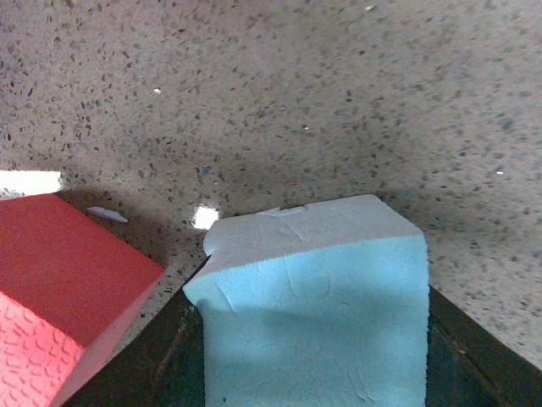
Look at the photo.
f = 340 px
> nearer the camera? the surface at (382, 318) or the surface at (288, 122)
Answer in a sentence.
The surface at (382, 318) is the nearer one.
> How far away does the surface at (91, 111) sit from the point where this was shot (cm)? Roughly is fine. Tell me briefly.
13 centimeters, roughly.
> Depth estimate for the surface at (320, 219), please. Report lengths in cm. Roughly is fine. Tell me briefly.
Maybe 10 centimeters.
> What distance separates the surface at (337, 262) from the camera (cm)? Roughly is fine. Answer in a sentence.
That's 7 centimeters.
> Distance of the surface at (328, 317) from the lens (cm)? Roughly is fine. Tell me briefly.
8 centimeters or so.
> How far away from the viewer does the surface at (177, 37) sit (cm)? Roughly is fine. Tell me briefly.
About 13 centimeters.
> what is distance between the surface at (320, 219) and the surface at (177, 37)
Report lengths in cm. Roughly is fine. Answer in a sentence.
It comes to 9 centimeters.
> How much is the distance from the surface at (288, 122) to the surface at (382, 318) (cm)? Roughly is fine. Tell me briefly.
About 8 centimeters apart.
